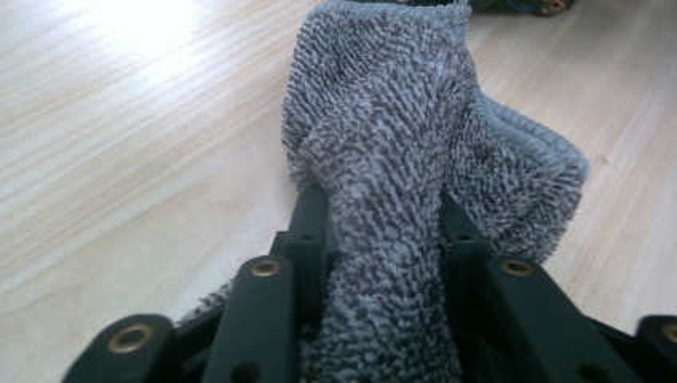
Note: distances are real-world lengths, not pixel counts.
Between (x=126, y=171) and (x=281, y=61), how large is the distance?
3.15 inches

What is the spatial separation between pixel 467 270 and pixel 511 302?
0.045ft

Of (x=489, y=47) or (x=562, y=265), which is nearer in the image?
(x=562, y=265)

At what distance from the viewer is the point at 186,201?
0.120 metres

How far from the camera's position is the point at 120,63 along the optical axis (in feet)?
0.481

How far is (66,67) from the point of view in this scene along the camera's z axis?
14.2 centimetres

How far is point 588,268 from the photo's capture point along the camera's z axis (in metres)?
0.123

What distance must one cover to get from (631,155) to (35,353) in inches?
9.01

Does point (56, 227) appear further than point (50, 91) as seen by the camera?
No

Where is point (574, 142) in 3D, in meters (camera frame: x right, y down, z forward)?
(0.105, -0.021, 0.152)

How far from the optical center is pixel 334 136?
0.286 ft

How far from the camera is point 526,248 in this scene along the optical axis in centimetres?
9.4

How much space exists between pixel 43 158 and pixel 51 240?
0.108 ft

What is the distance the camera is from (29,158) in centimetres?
12.1

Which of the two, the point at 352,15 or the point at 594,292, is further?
the point at 594,292

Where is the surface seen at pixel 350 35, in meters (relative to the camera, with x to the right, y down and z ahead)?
(0.004, -0.044, 0.098)

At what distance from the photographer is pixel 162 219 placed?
0.116 m
